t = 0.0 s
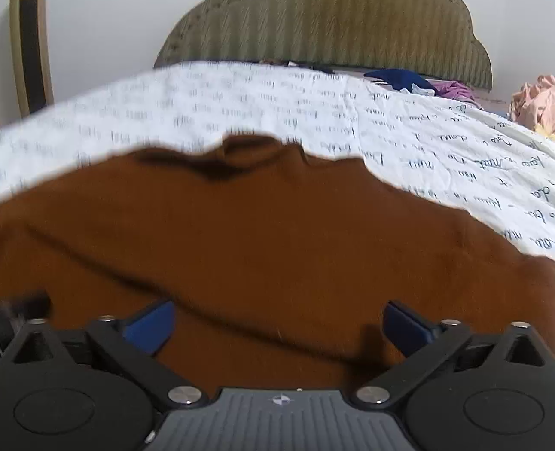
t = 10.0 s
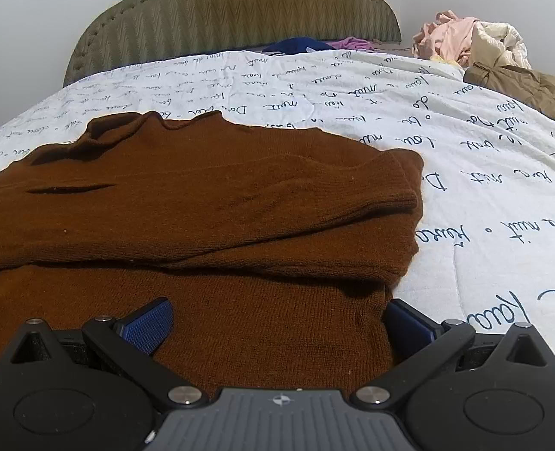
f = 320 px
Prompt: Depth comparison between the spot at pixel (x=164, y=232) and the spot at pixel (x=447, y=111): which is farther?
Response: the spot at pixel (x=447, y=111)

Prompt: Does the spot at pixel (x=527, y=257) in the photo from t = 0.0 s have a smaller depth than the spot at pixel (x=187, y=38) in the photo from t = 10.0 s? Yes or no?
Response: yes

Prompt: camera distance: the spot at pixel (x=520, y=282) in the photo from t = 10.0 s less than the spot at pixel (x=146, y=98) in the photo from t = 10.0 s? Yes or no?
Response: yes

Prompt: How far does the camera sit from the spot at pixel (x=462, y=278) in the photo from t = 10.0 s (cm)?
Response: 15.2 cm

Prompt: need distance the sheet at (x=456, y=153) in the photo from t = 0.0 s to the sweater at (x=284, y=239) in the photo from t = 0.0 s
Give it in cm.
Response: 33.4 cm

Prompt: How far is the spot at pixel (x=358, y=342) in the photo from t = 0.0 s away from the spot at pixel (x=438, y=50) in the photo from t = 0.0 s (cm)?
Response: 191.1 cm

